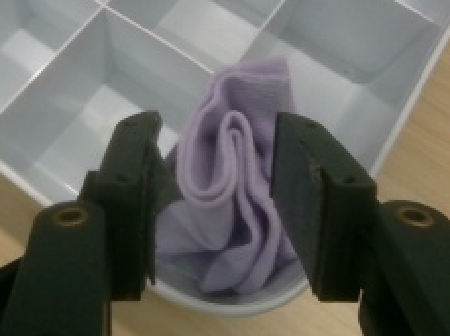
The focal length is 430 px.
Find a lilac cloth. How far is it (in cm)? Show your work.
Position in the image: (221, 236)
Opposite edges: (223, 72), (226, 290)
Size in pixels = sqrt((226 - 223)**2 + (290 - 72)**2) = 218 px
Physical size ~ 7.3 cm
Depth = focal length * physical size / size in pixels = 430 * 7.3 / 218 = 14.4 cm
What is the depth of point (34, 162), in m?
0.209
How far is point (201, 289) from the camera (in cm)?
13.1
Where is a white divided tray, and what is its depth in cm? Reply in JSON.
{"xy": [48, 4], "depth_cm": 21.9}
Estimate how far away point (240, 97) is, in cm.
15.3
